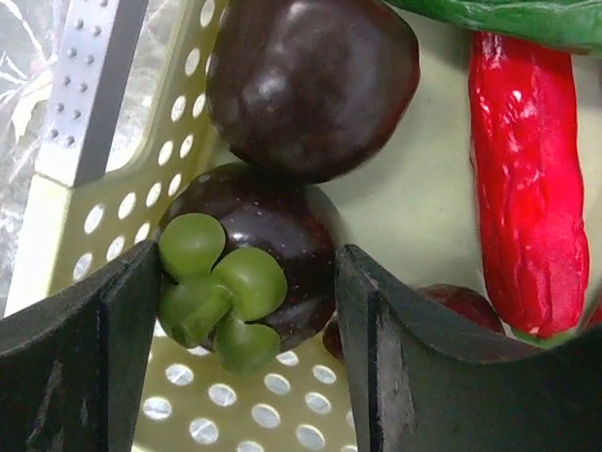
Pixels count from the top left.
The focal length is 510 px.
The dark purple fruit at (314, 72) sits 12.0cm from the camera.
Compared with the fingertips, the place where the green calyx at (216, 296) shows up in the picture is lower.
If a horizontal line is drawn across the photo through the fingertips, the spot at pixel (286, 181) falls above it.
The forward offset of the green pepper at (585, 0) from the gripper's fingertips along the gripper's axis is 3.0cm.
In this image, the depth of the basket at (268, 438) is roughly 14.8cm.
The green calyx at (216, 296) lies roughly 2.3cm from the fingertips.
